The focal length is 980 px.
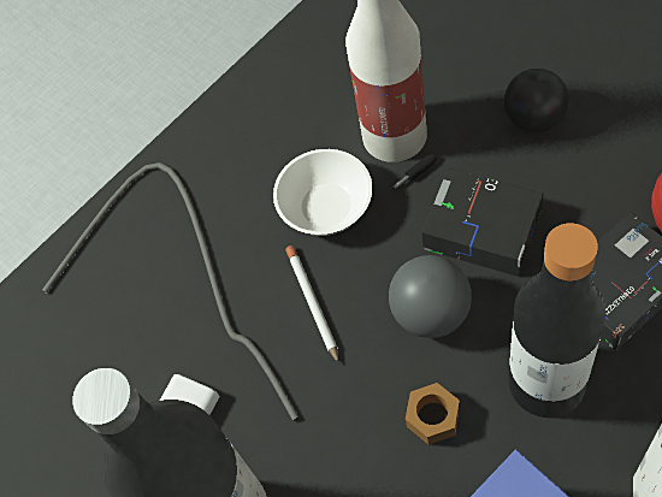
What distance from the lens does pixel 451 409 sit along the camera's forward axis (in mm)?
761

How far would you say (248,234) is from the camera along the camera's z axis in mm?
882

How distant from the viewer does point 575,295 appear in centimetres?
60.8

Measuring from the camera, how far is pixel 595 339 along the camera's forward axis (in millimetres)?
652

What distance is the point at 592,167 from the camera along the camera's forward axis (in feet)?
2.849

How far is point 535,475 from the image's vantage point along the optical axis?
661 mm

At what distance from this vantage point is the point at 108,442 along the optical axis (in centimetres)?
52.2

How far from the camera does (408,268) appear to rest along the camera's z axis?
77.8 centimetres

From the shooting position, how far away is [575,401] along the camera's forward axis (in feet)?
2.471
